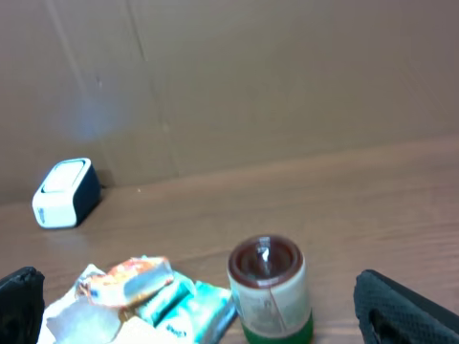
To line the gripper up with the green packet at pixel x=197, y=320 in its own frame, it must move seventeen centimetres down.
To be level with the green packet at pixel x=197, y=320, the gripper must still advance thirteen centimetres.
To be in line with the green packet at pixel x=197, y=320, the fingertips should slide one centimetre left.
